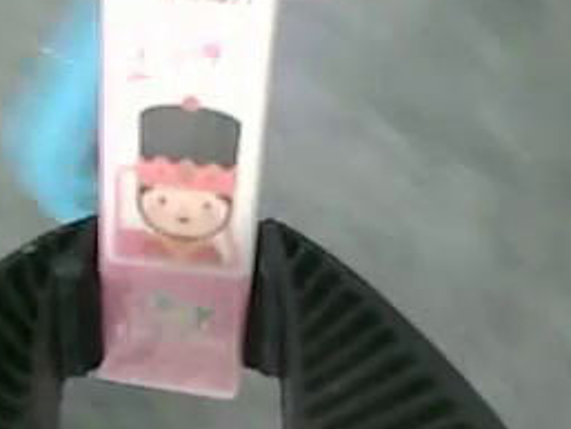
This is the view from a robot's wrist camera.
Estimate, in the real 3D scene, the distance from the spot at pixel (563, 18) to the spot at pixel (394, 30). Tell me briefly. roughly 4.0 centimetres
How far back from the lens is the spot at pixel (85, 58)? Tell me briefly. About 22.7 centimetres from the camera.
Depth ordering question: the spot at pixel (509, 63) in front of the spot at pixel (114, 65) relative to the camera? No.
Compute the norm of the vector from the spot at pixel (85, 58) to the spot at pixel (509, 63). Tell me briefly. Roughly 10.0 centimetres in a straight line.
camera to the spot at pixel (545, 325) distance pls
Tell me briefly. 26.9 centimetres or so.
